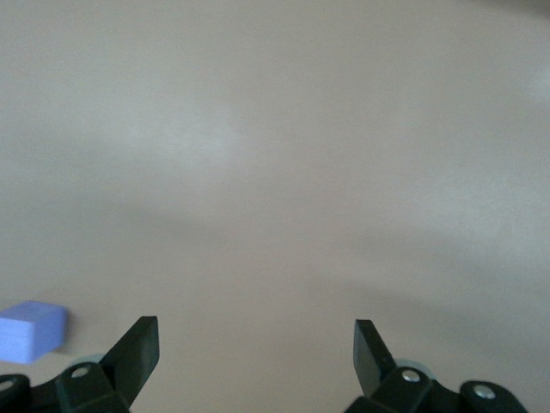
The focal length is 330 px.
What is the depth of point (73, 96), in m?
0.469
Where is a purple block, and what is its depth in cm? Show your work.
Position in the image: (30, 331)
Endpoints: (33, 301), (33, 360)
Apparent span = 360 - 301 = 59 px
Real span ≈ 8.5 cm
Distance from the camera = focal length × real span / apparent span = 330 × 8.5 / 59 = 47.5 cm
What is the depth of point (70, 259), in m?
0.486
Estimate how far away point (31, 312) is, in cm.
46.4
